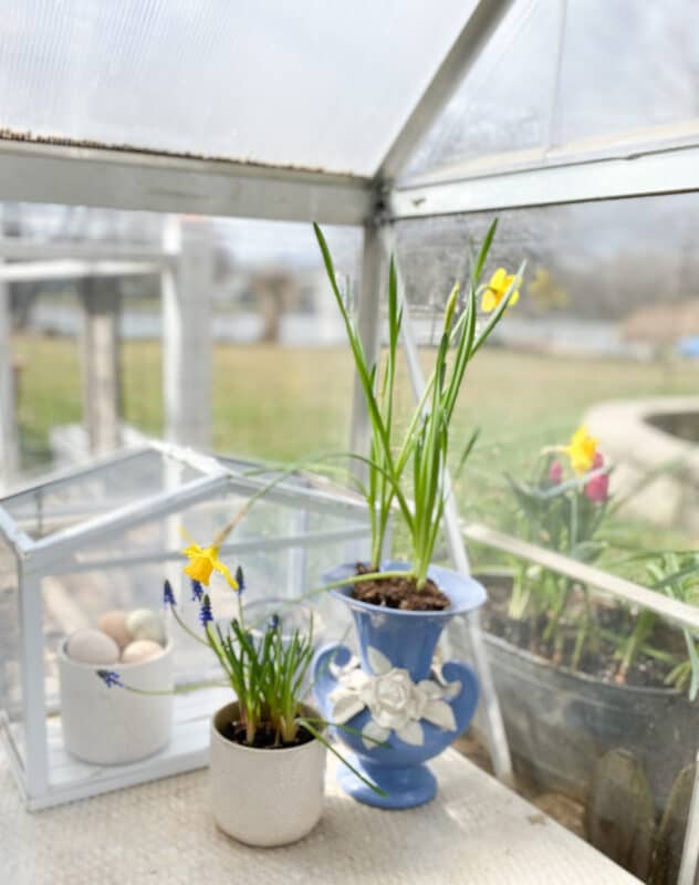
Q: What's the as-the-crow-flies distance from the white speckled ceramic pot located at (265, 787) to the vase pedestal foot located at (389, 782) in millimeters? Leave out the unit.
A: 135
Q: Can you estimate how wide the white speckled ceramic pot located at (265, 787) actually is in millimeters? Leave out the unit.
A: 108
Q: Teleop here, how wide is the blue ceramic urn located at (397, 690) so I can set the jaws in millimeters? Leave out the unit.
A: 140
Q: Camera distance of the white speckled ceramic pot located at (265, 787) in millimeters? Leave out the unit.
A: 1007
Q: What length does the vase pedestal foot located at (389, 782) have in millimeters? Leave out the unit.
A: 88
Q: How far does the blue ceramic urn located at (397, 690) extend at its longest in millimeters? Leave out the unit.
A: 207
